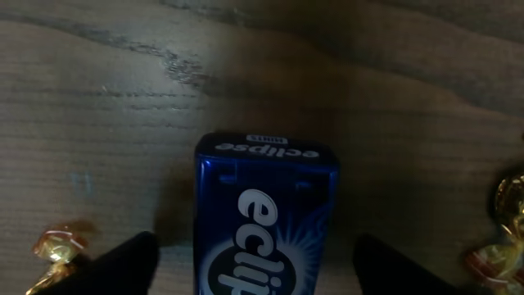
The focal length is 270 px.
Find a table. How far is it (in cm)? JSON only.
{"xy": [98, 97], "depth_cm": 8.8}
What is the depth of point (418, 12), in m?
0.079
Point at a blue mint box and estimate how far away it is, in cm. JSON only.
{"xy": [264, 204], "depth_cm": 7.2}
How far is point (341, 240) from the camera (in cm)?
10.2
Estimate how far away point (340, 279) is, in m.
0.108
